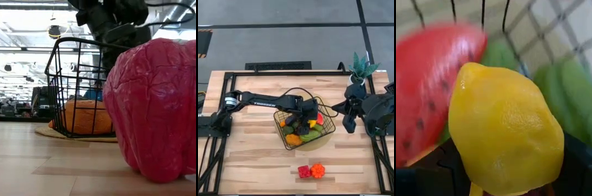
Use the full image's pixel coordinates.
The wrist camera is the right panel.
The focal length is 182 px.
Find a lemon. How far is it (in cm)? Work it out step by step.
Location: (504, 130)
Edge pixels: (453, 141), (550, 112)
Apparent span = √((550 - 453)² + (141 - 112)²) = 101 px
Actual span ≈ 4.2 cm
Distance from the camera = focal length · actual span / apparent span = 182 · 4.2 / 101 = 7.6 cm
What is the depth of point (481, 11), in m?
0.198
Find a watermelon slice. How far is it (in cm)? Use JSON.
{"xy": [412, 90], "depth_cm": 12.8}
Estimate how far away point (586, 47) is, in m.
0.211
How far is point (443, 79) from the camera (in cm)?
13.1
